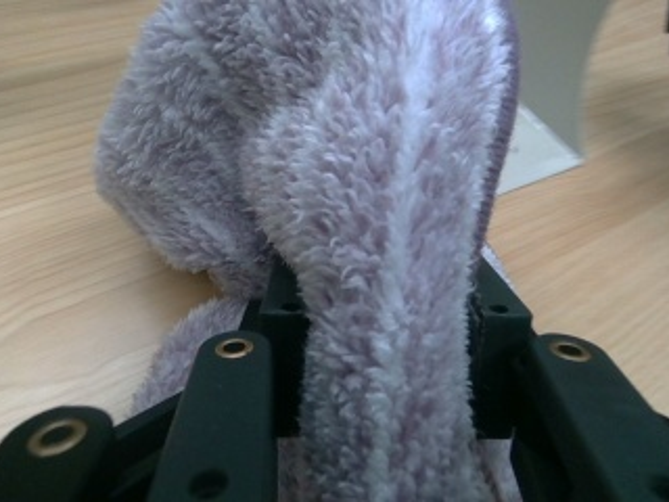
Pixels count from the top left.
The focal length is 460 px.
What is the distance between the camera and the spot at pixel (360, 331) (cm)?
roughly 7.2 cm
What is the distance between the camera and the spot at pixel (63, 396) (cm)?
roughly 11.3 cm
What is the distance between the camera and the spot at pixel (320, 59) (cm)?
roughly 8.3 cm
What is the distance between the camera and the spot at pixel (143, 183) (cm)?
roughly 10.5 cm
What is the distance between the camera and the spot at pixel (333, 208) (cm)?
roughly 7.7 cm
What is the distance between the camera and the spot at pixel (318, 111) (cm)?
roughly 8.2 cm
